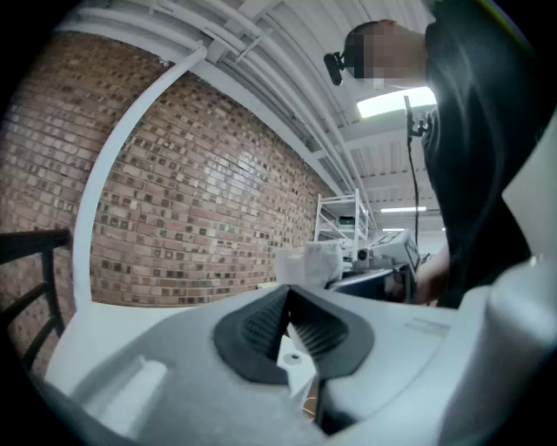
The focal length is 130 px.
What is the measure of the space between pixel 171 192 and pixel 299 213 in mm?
1350

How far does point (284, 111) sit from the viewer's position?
1.560 metres

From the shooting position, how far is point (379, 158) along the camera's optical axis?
1947mm

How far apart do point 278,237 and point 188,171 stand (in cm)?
99.1

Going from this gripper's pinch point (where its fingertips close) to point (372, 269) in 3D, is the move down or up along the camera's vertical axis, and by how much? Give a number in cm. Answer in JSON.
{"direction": "down", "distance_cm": 2.6}

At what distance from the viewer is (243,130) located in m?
1.045

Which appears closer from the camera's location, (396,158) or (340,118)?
(340,118)

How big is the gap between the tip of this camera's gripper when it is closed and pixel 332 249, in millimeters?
52

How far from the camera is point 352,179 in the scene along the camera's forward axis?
2.526 m

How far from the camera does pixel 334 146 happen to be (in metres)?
1.660

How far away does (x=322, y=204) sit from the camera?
198.7cm

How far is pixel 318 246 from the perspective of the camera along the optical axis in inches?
4.81

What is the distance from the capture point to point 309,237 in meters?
1.796

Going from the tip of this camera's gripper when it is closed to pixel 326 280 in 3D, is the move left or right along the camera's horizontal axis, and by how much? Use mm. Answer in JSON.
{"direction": "right", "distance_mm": 37}

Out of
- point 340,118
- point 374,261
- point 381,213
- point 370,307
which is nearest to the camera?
point 370,307

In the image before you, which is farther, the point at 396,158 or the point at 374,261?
the point at 396,158

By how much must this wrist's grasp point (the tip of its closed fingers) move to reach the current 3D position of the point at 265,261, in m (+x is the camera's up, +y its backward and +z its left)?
(-0.342, -1.117, 0.159)

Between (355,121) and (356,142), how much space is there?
0.343 meters

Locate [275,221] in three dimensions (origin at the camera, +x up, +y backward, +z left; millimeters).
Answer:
(-8, -1341, 62)

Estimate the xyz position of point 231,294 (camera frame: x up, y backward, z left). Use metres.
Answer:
(-0.598, -0.939, 0.407)

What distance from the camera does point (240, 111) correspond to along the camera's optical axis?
1007 millimetres

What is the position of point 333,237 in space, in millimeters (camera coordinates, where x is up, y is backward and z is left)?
(-297, -2252, -937)

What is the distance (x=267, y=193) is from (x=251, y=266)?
69.6 cm

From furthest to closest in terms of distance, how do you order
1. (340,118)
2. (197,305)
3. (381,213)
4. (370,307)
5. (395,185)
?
(381,213), (395,185), (340,118), (197,305), (370,307)

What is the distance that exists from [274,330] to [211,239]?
0.933 meters

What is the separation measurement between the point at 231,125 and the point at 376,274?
1.340 metres

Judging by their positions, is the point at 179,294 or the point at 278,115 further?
the point at 278,115
